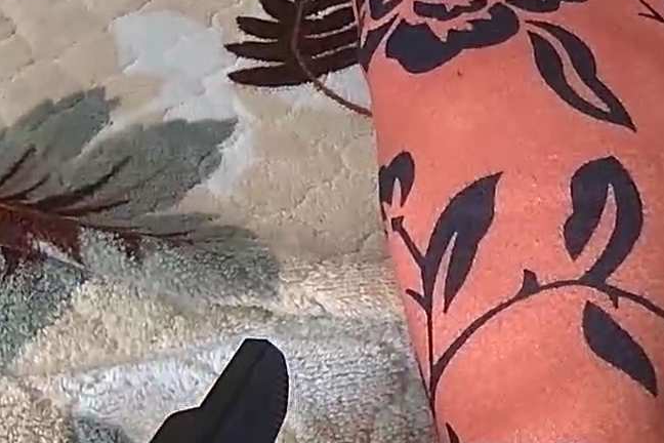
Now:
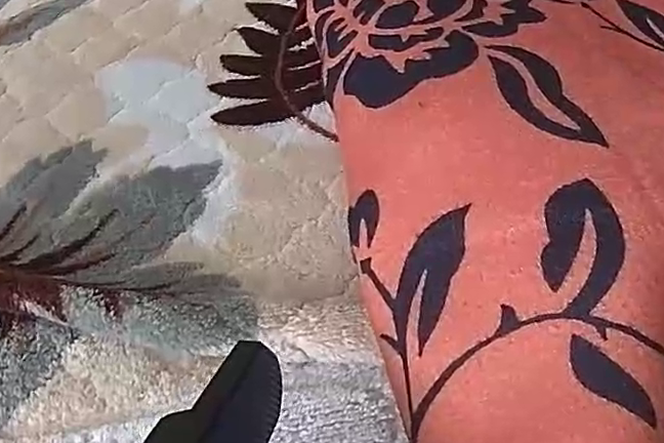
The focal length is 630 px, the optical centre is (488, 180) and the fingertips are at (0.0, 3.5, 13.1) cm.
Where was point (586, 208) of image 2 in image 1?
[609, 184]
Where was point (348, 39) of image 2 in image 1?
[393, 4]
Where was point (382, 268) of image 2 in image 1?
[414, 227]
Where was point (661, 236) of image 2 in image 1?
out of view
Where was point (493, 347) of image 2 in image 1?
[513, 308]
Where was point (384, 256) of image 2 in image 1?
[416, 216]
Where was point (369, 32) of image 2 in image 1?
out of view
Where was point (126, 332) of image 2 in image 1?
[144, 278]
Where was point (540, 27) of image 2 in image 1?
[580, 7]
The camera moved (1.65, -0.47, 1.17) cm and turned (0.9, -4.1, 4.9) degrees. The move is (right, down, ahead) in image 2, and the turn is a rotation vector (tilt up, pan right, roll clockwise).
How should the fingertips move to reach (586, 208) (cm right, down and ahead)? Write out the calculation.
In image 1: (609, 184)
Lens distortion: small
With the camera's turn undone = (609, 184) rotated by (-0.9, 4.1, -4.9) degrees = (657, 182)
Shift in x = 657 − 586 = 71 px
Pixels from centre = 657 − 488 = 169 px
Depth = (focal length × move right − pixels from centre × move ahead) ÷ shift = (630 × 1.65 − 169 × 1.17) ÷ 71 = (1039.5 − 197.73) ÷ 71 = 841.77 ÷ 71 = 11.9 cm
Right of the camera = (x − centre x) × depth ÷ focal length = (586 − 488) × 11.9 ÷ 630 = 1.9 cm
Down from the camera = (y − centre y) × depth ÷ focal length = (208 − 180) × 11.9 ÷ 630 = 0.5 cm
From the fingertips = (right, down, depth) − fingertips = (1.9, 0.5, 11.9) − (0.0, 3.5, 13.1) = (1.9, -3.0, -1.2) cm
Would the fingertips close on that exact spot? no
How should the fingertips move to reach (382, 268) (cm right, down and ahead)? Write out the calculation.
In image 1: (414, 227)
Lens distortion: small
With the camera's turn undone = (414, 227) rotated by (-0.9, 4.1, -4.9) degrees = (464, 241)
Shift in x = 464 − 382 = 82 px
Pixels from centre = 464 − 488 = -24 px
Depth = (focal length × move right − pixels from centre × move ahead) ÷ shift = (630 × 1.65 − (-24) × 1.17) ÷ 82 = (1039.5 − (-28.08)) ÷ 82 = 1067.58 ÷ 82 = 13.0 cm
Right of the camera = (x − centre x) × depth ÷ focal length = (382 − 488) × 13.0 ÷ 630 = -2.2 cm
Down from the camera = (y − centre y) × depth ÷ focal length = (268 − 180) × 13.0 ÷ 630 = 1.8 cm
From the fingertips = (right, down, depth) − fingertips = (-2.2, 1.8, 13.0) − (0.0, 3.5, 13.1) = (-2.2, -1.7, -0.1) cm
Would the fingertips close on that exact spot? maybe
